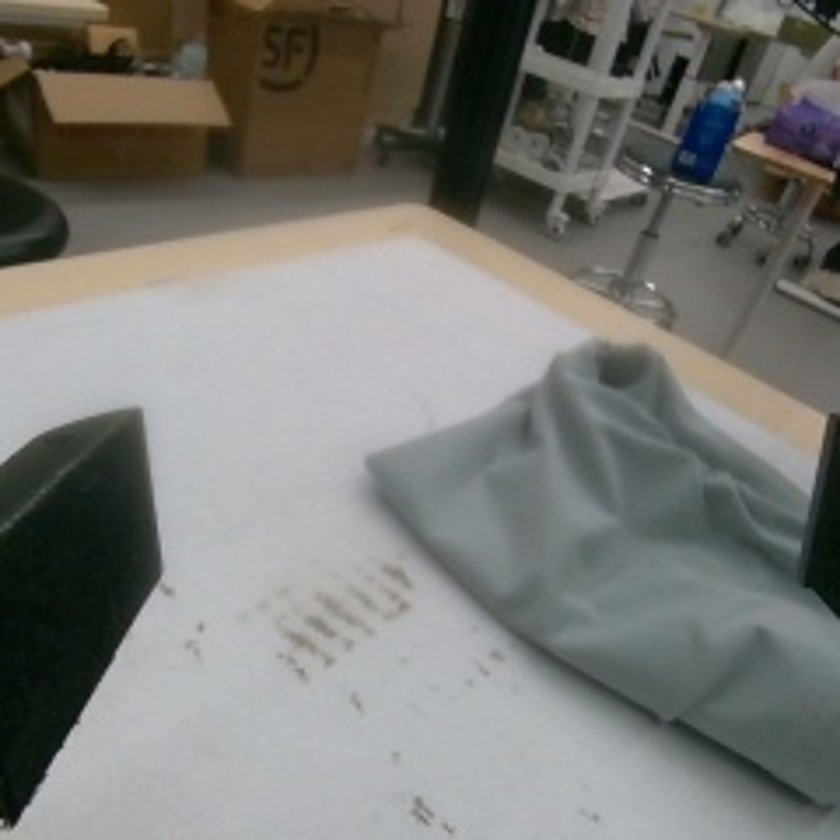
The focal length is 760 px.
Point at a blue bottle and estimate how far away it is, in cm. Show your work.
Location: (719, 113)
Edges: (687, 177), (735, 80)
Apparent size = sqrt((735 - 687)^2 + (177 - 80)^2) = 108 px
Real size: about 24.9 cm
Distance = focal length * real size / apparent size = 760 * 24.9 / 108 = 175.2 cm
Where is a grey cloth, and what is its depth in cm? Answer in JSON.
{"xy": [610, 523], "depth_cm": 34.5}
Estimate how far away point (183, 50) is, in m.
2.376
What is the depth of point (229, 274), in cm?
52.1
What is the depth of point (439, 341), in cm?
51.0
